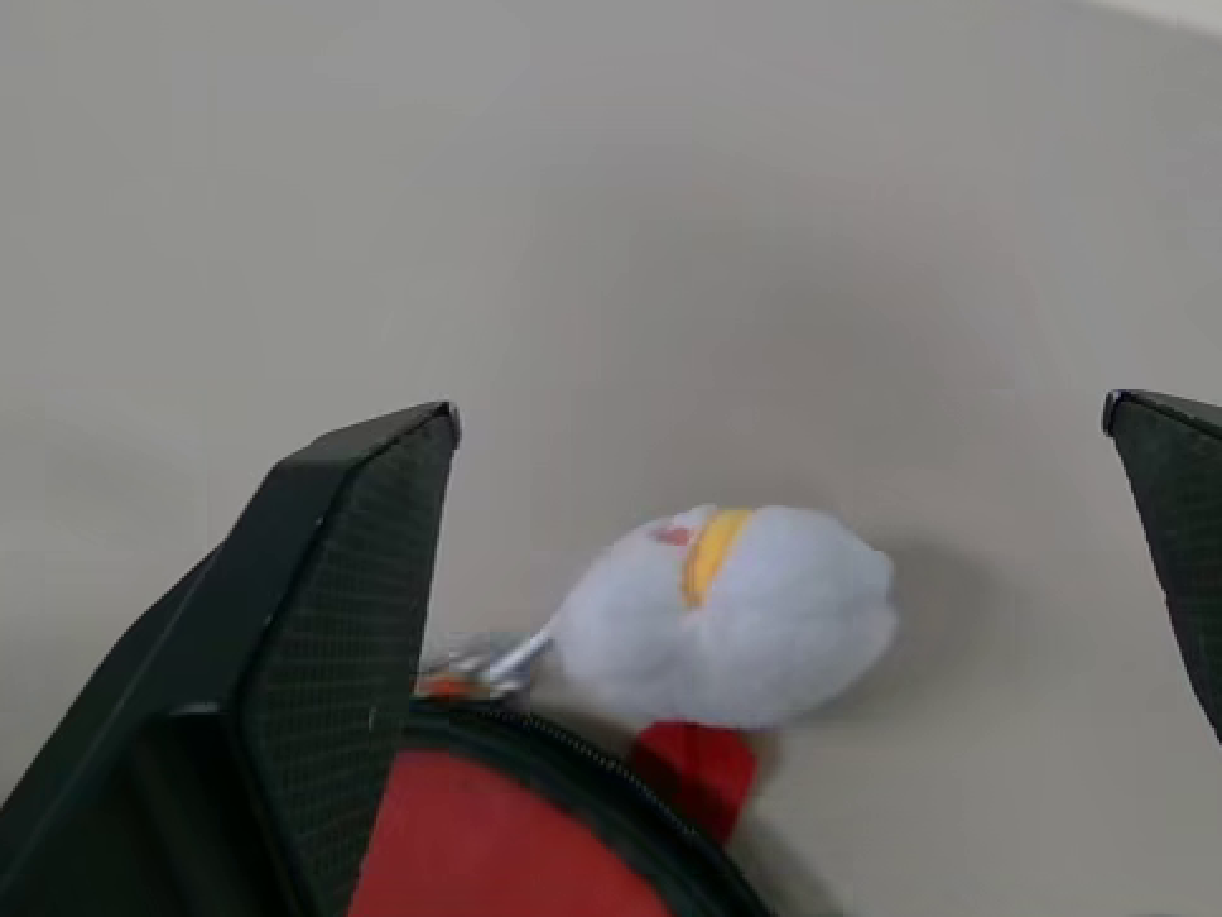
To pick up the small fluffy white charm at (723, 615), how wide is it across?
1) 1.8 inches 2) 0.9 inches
1) 1.8 inches
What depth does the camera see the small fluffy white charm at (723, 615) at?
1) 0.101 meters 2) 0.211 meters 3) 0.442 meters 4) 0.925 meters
2) 0.211 meters
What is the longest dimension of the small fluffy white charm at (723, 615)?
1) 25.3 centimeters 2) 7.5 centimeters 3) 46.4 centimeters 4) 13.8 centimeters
2) 7.5 centimeters
